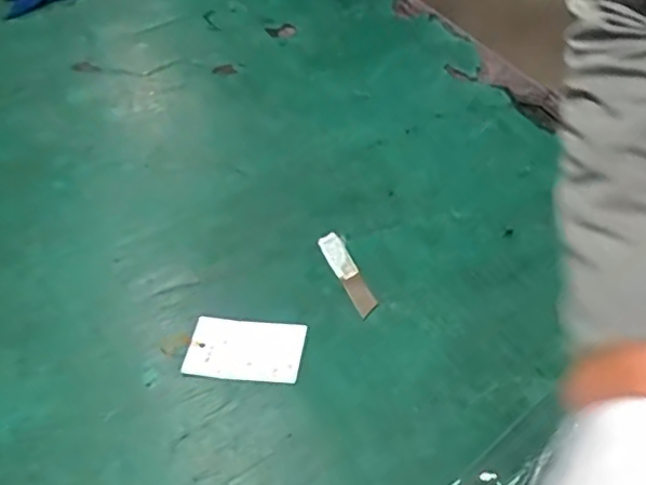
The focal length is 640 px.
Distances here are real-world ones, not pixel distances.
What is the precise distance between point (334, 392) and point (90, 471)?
178mm

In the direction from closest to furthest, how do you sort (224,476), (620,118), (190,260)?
(620,118) < (224,476) < (190,260)

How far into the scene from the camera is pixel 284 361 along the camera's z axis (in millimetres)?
491

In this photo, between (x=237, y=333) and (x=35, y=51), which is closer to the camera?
(x=237, y=333)

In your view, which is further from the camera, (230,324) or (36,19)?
(36,19)

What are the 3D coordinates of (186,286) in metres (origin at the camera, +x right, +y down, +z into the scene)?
(-0.118, 0.039, 0.555)

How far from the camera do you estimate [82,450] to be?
1.484ft

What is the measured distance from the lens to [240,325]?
52.0 centimetres

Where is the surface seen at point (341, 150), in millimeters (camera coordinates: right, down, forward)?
(20, -96, 665)

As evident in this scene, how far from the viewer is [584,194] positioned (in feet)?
1.012

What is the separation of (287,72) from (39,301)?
0.390 meters

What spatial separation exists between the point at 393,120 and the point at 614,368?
469 mm

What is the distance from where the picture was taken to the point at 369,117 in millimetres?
699

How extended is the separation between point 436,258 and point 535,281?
86 mm

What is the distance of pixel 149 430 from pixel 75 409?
60mm

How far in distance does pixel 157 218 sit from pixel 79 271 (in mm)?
87

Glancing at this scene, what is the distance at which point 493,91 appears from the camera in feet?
2.334

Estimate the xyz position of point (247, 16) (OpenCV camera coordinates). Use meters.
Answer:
(-0.103, -0.310, 0.879)

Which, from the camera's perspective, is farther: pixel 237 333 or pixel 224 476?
pixel 237 333

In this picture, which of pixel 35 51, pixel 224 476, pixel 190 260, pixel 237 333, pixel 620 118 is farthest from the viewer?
pixel 35 51

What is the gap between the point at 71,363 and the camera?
19.68 inches

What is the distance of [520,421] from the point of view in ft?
1.457

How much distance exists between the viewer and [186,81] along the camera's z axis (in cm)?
77.0
